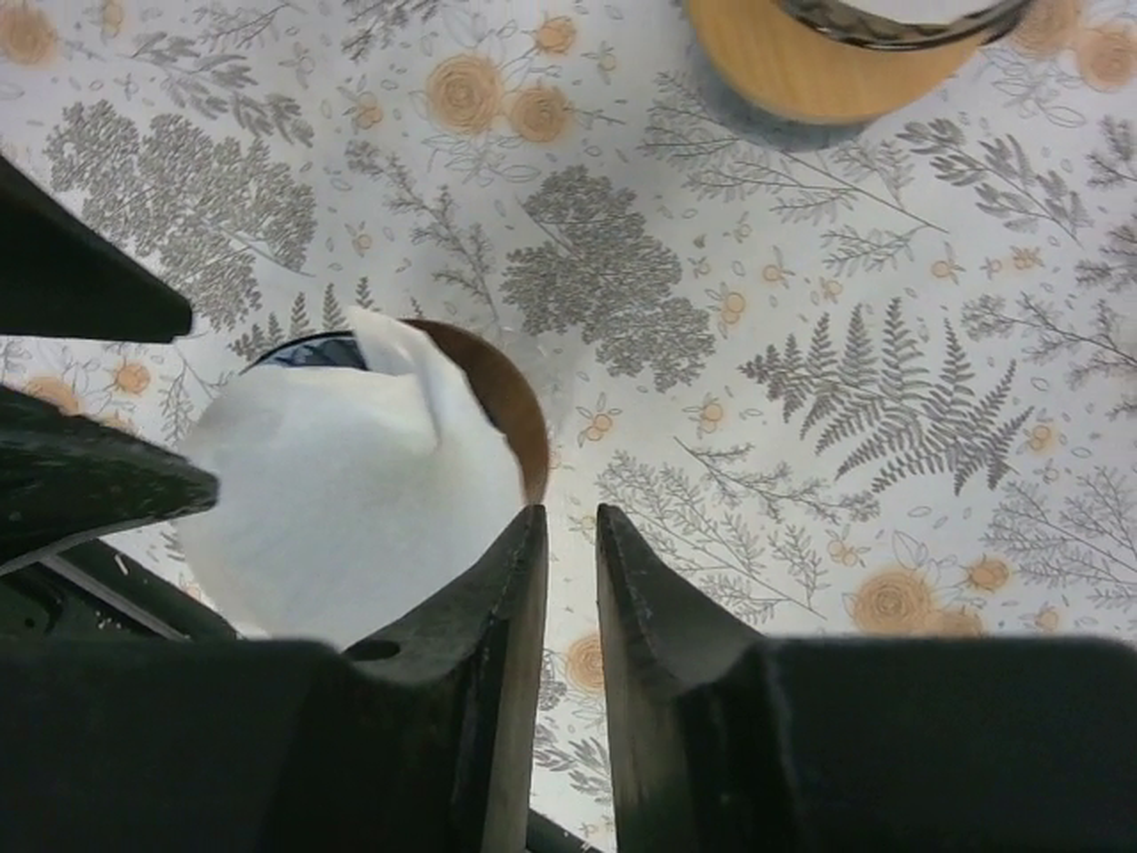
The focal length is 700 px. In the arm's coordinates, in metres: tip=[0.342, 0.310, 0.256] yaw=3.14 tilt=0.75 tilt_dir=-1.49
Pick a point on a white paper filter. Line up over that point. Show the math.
White paper filter: at (368, 484)
Where the gripper would land: (607, 417)
Gap right in the picture ~ -0.052 m
Gap up in the picture ~ 0.005 m (measured in the arm's xy plane; from this camera angle, the point appears below the landing spot)
Picture right, in the arm's axes = (cos(yaw), sin(yaw)) = (cos(3.14), sin(3.14)) = (-1.000, 0.002)
Picture up, in the arm's axes = (-sin(yaw), cos(yaw)) = (-0.002, -1.000)
Move = gap right * picture right + gap up * picture up = -0.052 * (-1.000, 0.002) + 0.005 * (-0.002, -1.000) = (0.052, -0.005) m
Goal = tip + move = (0.342, 0.310) + (0.052, -0.005) = (0.394, 0.305) m
Distance to move = sqrt(0.052**2 + (-0.005)**2) = 0.052 m
Already lined up (within 0.02 m)? 0.052 >= 0.02, so no
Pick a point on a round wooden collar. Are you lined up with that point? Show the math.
Round wooden collar: at (811, 79)
Where the gripper would land: (607, 417)
Gap right in the picture ~ 0.079 m
Gap up in the picture ~ 0.135 m
Picture right, in the arm's axes = (cos(yaw), sin(yaw)) = (cos(3.14), sin(3.14)) = (-1.000, 0.002)
Picture up, in the arm's axes = (-sin(yaw), cos(yaw)) = (-0.002, -1.000)
Move = gap right * picture right + gap up * picture up = 0.079 * (-1.000, 0.002) + 0.135 * (-0.002, -1.000) = (-0.079, -0.135) m
Goal = tip + move = (0.342, 0.310) + (-0.079, -0.135) = (0.263, 0.175) m
Distance to move = sqrt((-0.079)**2 + (-0.135)**2) = 0.156 m
Lined up (within 0.02 m)? 0.156 >= 0.02, so no
